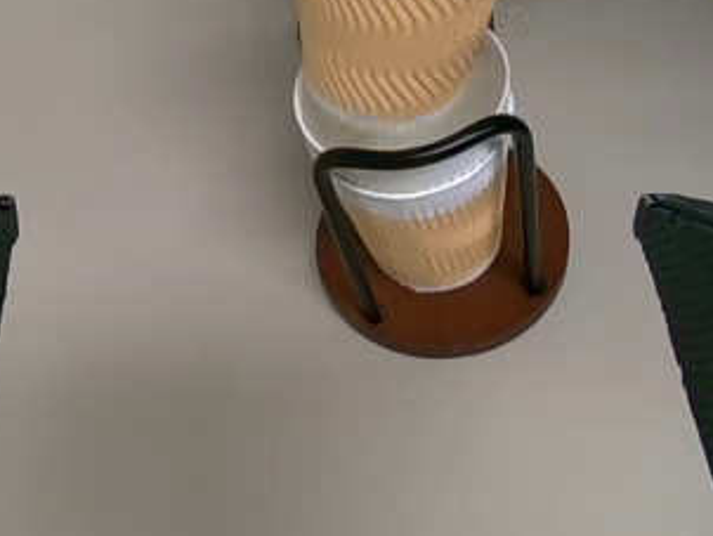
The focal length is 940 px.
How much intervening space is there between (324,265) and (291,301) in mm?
20

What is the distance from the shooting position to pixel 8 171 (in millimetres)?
450

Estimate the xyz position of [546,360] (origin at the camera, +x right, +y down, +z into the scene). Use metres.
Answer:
(0.069, 0.033, 0.364)

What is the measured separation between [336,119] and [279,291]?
0.109m

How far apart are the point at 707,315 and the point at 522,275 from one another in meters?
0.270

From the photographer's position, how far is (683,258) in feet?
0.332

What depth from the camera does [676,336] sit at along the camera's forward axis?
0.106 meters

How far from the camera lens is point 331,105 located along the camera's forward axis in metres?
0.302

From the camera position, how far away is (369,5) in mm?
257

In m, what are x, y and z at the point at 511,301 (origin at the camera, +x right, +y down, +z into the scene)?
(0.058, 0.012, 0.369)

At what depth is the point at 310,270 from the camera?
15.58 inches

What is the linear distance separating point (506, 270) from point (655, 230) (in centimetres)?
26.9

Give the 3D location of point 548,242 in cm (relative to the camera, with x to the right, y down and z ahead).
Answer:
(7.4, -1.1, 38.0)

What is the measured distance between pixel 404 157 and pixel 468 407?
119 mm

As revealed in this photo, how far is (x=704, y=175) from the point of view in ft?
1.281

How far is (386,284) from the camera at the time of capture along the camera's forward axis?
379 mm

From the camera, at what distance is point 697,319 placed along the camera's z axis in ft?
0.327

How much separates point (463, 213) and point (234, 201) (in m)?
0.134
